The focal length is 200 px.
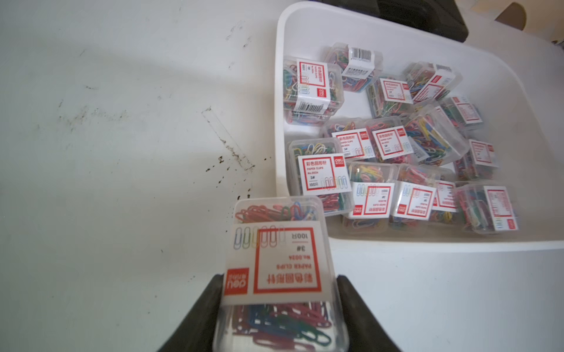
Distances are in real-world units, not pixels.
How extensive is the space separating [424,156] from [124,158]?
34.5 centimetres

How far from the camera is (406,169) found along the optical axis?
210mm

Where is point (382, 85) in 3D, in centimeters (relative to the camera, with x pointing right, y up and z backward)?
(13.8, 11.5, -26.8)

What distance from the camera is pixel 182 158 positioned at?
0.208 metres

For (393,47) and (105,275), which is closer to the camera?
(105,275)

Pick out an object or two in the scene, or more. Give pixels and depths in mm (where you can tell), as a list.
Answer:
- storage box (427, 244)
- bare table (122, 152): 196 mm

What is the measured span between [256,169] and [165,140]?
0.327 feet

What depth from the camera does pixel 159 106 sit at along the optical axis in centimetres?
21.9

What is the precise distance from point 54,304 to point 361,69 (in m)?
0.364

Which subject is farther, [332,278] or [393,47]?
[393,47]

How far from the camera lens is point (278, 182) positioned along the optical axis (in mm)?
150

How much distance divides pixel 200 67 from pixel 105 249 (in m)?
0.208

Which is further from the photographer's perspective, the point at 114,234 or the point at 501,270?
the point at 501,270

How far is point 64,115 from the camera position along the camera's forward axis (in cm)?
19.4

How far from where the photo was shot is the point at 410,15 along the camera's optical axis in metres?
0.296

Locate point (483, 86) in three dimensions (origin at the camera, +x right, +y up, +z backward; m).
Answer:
(0.315, 0.130, -0.307)

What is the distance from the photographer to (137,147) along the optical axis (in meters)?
0.201

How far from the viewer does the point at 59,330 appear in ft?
0.489
